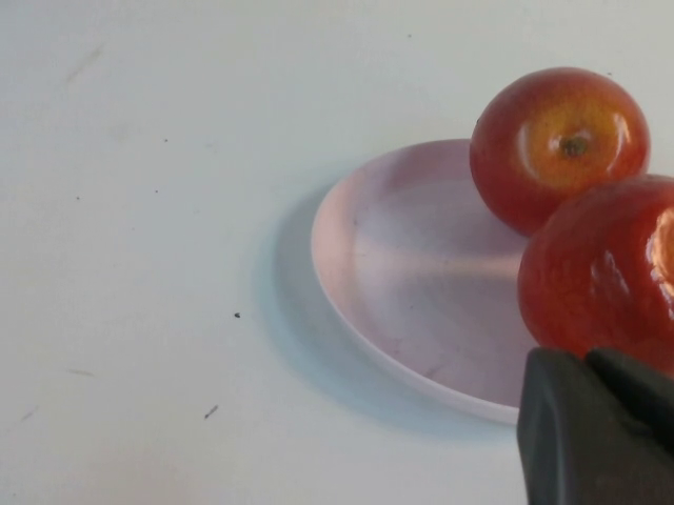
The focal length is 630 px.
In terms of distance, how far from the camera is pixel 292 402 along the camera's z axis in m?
0.249

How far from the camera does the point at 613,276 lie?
8.43 inches

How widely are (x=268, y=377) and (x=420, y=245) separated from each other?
0.107 metres

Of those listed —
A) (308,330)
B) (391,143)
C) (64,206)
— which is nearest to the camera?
(308,330)

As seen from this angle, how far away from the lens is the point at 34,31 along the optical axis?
510 millimetres

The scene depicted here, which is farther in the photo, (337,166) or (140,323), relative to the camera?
(337,166)

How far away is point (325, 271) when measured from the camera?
0.297 m

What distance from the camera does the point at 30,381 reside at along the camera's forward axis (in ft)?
0.838

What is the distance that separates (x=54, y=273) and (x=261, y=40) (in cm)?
27.8

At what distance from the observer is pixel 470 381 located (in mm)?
256

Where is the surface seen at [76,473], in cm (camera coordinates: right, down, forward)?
(-9.0, 7.5, 22.6)

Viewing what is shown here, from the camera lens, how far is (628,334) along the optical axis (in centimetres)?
21.0

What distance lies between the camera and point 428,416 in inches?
9.63

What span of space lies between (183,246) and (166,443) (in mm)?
111

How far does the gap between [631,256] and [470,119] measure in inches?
8.76

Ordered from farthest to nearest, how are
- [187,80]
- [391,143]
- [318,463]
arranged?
[187,80] > [391,143] > [318,463]

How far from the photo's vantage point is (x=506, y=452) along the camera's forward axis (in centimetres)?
23.4

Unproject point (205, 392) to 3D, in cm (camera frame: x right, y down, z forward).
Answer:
(-5.0, 5.2, 25.2)

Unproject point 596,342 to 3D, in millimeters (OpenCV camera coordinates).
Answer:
(90, 28, 218)

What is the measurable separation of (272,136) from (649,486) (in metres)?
0.351

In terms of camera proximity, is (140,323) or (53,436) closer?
(53,436)

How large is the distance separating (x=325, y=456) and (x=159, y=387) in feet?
0.239
